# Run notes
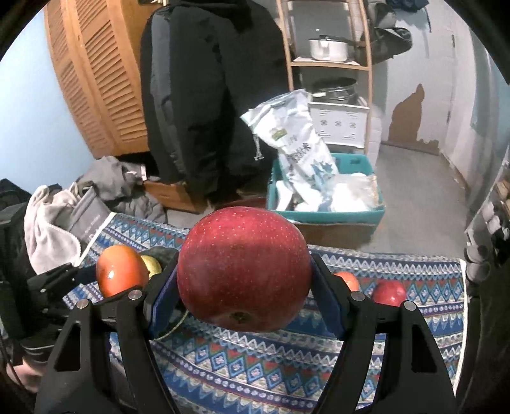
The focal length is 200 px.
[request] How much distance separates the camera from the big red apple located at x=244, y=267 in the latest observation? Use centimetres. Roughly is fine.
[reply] 8 cm
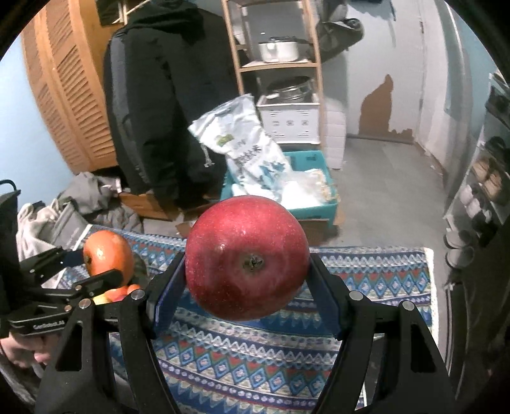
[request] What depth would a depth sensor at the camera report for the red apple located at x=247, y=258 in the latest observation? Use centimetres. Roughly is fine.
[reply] 9 cm
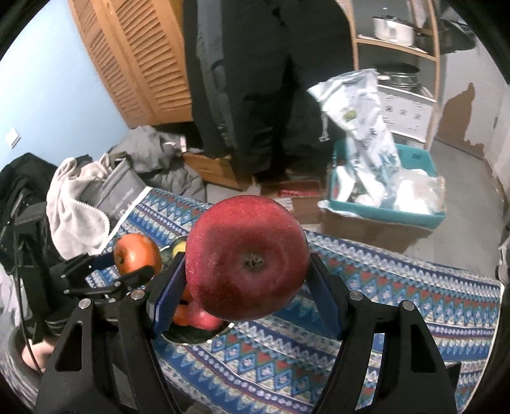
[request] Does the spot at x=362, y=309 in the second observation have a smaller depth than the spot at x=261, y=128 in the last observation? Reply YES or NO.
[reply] YES
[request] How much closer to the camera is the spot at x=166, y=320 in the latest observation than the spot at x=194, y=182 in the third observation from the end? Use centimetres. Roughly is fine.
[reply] 59 cm
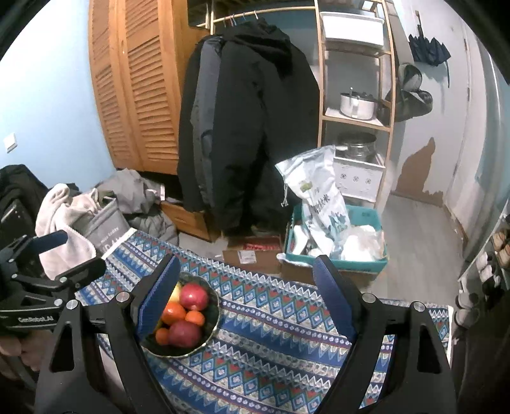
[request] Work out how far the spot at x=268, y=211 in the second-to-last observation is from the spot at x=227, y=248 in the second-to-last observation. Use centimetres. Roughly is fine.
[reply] 3 cm
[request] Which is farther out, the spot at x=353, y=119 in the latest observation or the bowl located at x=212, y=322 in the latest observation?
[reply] The spot at x=353, y=119 in the latest observation
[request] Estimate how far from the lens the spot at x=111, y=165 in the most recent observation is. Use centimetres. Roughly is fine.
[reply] 112 cm
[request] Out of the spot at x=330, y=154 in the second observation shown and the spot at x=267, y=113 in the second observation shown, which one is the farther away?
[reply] The spot at x=330, y=154 in the second observation shown
